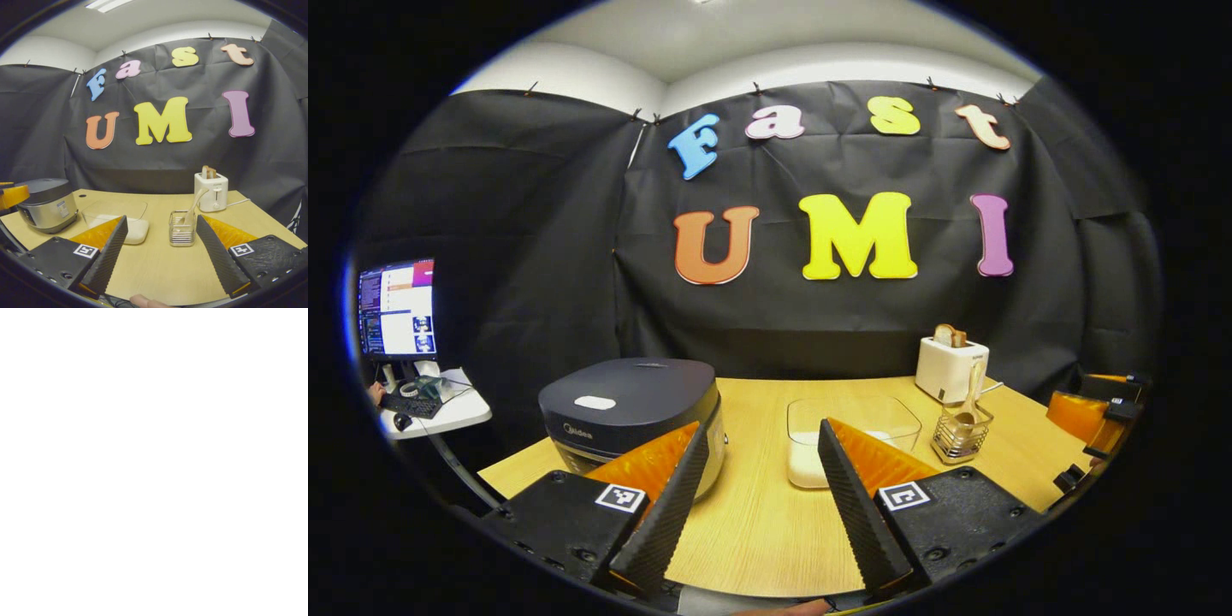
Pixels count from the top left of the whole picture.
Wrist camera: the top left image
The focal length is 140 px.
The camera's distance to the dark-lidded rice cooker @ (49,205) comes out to 32.5 centimetres.
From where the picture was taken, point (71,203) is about 43.2 centimetres away.
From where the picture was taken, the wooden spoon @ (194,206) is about 35.7 centimetres away.
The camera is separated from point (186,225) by 30.3 centimetres.
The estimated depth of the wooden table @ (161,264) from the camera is 22.6 centimetres.
